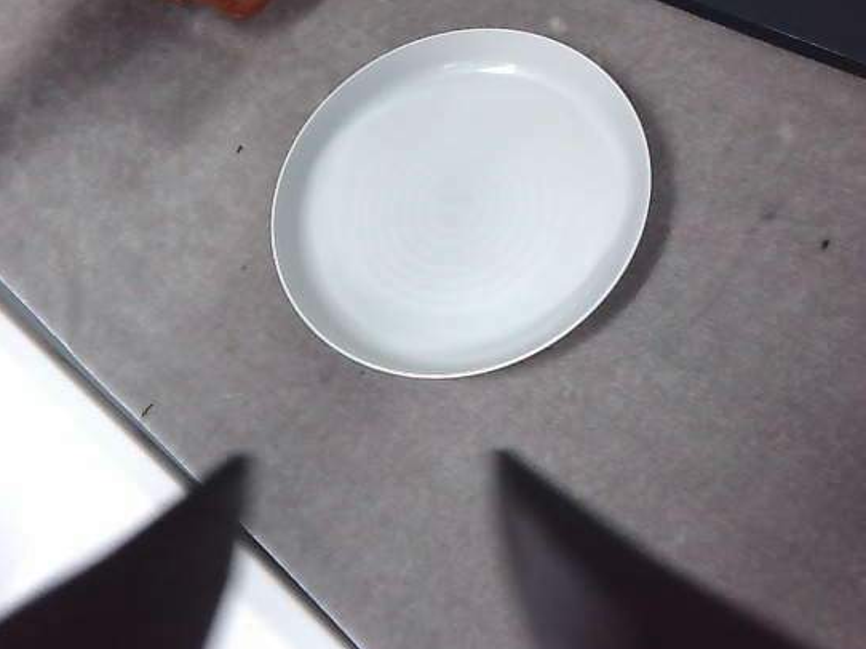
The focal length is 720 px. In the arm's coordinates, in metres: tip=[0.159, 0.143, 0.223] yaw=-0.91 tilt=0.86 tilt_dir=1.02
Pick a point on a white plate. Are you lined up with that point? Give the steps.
White plate: pixel (462, 195)
Where the gripper would land if it went straight down: (546, 563)
Error right in the image ≈ -0.023 m
Error up in the image ≈ 0.172 m
Image right, in the arm's axes = (cos(yaw), sin(yaw)) = (cos(-0.91), sin(-0.91)) = (0.614, -0.790)
Image up, in the arm's axes = (-sin(yaw), cos(yaw)) = (0.790, 0.614)
Move = error right · image right + error up · image up = -0.023 · (0.614, -0.790) + 0.172 · (0.790, 0.614) = (0.122, 0.124) m
New position = tip + move = (0.159, 0.143) + (0.122, 0.124) = (0.281, 0.267) m
Length of the move = √(0.122² + 0.124²) = 0.174 m
Lined up (within 0.02 m)? 0.174 ≥ 0.02, so no
